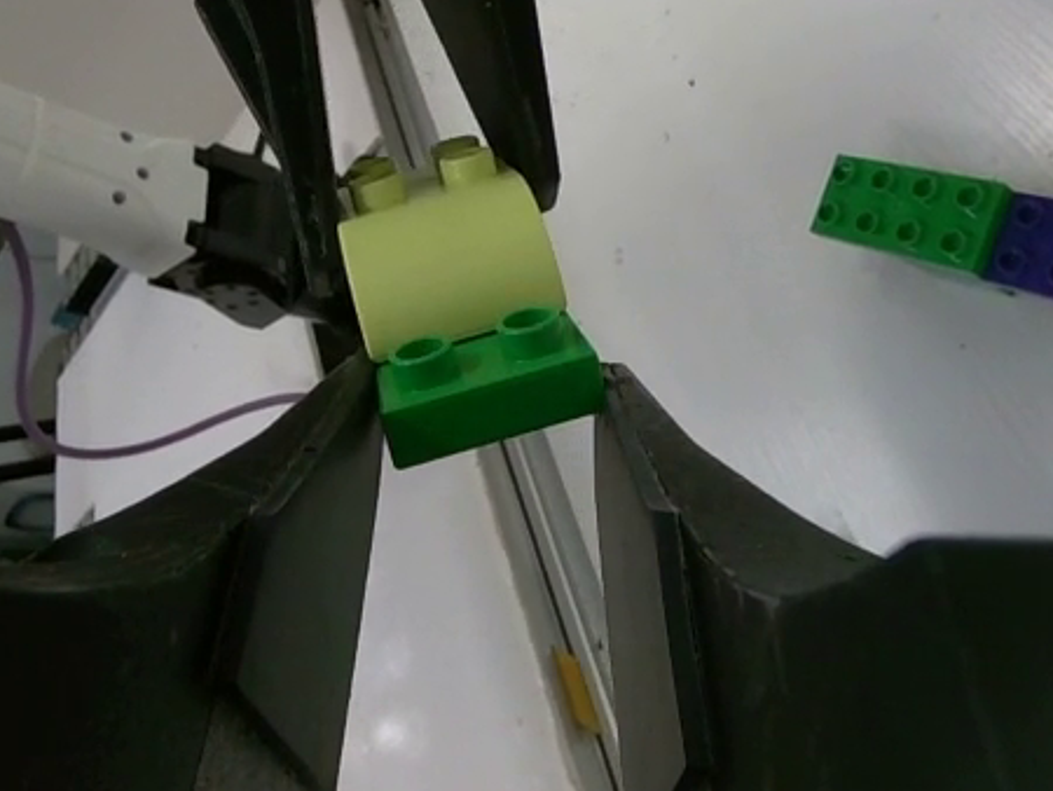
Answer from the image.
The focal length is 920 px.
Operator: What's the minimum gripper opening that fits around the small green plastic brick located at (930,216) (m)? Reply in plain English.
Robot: The true width of the small green plastic brick located at (930,216) is 0.030 m.
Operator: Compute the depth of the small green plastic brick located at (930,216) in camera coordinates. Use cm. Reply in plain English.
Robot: The range from the camera to the small green plastic brick located at (930,216) is 30.9 cm.
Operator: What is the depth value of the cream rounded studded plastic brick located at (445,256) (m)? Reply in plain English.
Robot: The cream rounded studded plastic brick located at (445,256) is at a depth of 0.143 m.
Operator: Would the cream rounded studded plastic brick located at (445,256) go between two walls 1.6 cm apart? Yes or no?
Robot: no
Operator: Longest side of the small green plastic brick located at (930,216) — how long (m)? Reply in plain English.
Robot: Taking its longest dimension, the small green plastic brick located at (930,216) measures about 0.063 m.
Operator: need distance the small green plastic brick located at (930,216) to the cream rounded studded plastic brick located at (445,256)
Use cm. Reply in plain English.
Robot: The small green plastic brick located at (930,216) and the cream rounded studded plastic brick located at (445,256) sit about 22.3 cm from each other.
